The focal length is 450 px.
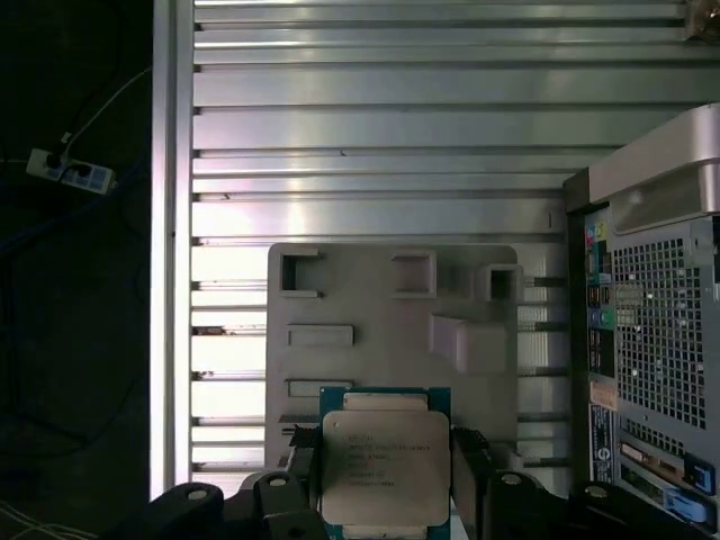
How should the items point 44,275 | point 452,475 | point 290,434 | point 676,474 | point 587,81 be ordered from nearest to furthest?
point 452,475, point 676,474, point 290,434, point 587,81, point 44,275

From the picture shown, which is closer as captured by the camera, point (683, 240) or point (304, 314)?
point (683, 240)

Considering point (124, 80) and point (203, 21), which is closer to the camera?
point (203, 21)

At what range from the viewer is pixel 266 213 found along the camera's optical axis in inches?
15.64

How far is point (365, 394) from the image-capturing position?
0.507ft

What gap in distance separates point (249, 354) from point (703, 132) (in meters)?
0.352

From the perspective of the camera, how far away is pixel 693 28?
398 mm

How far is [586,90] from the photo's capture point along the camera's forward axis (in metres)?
0.400

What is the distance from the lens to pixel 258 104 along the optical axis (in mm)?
402

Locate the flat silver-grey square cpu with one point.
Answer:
(380, 461)

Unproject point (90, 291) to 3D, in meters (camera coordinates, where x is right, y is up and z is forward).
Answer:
(-0.730, -0.042, 1.206)

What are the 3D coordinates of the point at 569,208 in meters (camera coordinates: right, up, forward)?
(0.179, 0.057, 0.375)

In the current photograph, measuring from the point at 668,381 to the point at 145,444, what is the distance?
1.261m

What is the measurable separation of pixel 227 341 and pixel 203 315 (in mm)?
32

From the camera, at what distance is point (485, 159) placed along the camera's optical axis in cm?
39.9

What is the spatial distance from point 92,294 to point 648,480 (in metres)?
1.293

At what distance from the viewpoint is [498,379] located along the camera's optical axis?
385 millimetres

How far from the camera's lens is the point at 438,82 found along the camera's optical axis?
0.402m
